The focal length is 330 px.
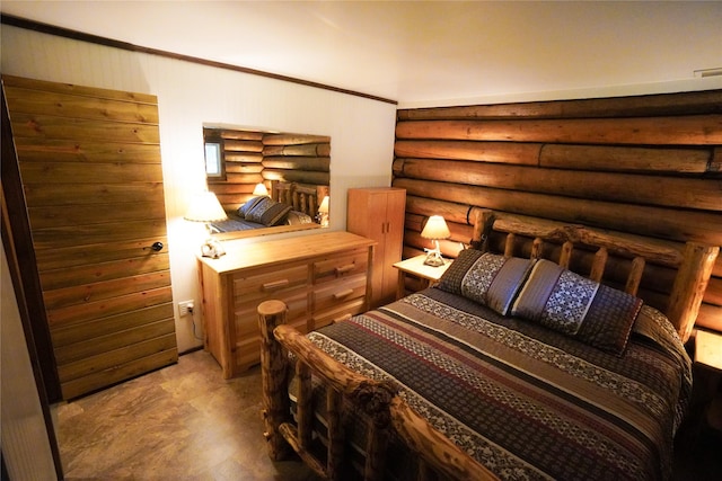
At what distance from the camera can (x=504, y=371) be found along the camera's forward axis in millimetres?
1616

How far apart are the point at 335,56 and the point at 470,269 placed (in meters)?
1.76

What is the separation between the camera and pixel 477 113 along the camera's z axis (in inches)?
123

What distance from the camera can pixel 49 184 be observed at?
1.91 m

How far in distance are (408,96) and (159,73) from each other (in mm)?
2194

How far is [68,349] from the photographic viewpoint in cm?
211

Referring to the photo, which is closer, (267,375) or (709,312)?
(267,375)

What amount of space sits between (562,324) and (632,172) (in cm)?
129

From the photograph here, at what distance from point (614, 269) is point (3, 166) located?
3.76 m

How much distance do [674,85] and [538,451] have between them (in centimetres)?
244

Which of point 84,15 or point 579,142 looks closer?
point 84,15

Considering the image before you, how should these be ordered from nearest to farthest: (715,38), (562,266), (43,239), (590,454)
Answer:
(590,454), (715,38), (43,239), (562,266)

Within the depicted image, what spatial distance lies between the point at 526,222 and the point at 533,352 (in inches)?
54.5

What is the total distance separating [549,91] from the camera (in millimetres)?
2668

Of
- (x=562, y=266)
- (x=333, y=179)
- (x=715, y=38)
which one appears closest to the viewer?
(x=715, y=38)

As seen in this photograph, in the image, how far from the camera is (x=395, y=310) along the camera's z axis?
86.0 inches

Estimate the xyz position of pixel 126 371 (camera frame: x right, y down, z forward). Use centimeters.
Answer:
(-167, 93, 236)

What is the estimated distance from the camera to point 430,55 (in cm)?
203

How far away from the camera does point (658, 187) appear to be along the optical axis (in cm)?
226

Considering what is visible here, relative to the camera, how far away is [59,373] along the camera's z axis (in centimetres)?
211

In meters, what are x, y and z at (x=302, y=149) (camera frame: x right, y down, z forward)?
(-0.54, -0.85, 3.08)

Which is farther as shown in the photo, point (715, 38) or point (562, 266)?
point (562, 266)

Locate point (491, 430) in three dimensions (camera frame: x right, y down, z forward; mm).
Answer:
(490, 717, 1241)
